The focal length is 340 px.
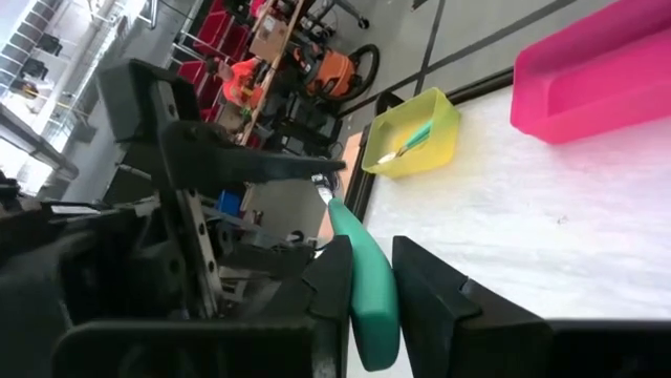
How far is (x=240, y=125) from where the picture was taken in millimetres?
3187

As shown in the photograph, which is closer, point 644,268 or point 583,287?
point 644,268

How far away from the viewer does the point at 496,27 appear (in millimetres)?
1915

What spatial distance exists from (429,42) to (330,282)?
107.39 inches

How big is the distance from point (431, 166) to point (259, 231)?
248.0 centimetres

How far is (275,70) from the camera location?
306.5cm

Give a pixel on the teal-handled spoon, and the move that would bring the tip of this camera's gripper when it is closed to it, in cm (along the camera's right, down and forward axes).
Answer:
[367,275], offset (-0.2, 0.4, -2.0)

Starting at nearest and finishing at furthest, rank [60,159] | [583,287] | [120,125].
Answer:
[120,125], [583,287], [60,159]

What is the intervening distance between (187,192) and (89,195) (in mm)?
4733

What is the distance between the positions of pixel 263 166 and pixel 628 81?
44.8 cm

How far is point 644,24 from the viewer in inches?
14.63

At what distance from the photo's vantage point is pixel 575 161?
1.324ft

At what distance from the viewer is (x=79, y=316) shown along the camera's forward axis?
4.51 inches

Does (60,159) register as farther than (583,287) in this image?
Yes

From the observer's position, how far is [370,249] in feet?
0.331

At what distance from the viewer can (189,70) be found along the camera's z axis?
4.121 m

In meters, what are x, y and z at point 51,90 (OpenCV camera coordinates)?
(-3.146, -1.109, 3.701)

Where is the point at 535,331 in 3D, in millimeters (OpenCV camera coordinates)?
(23, 16, 39)
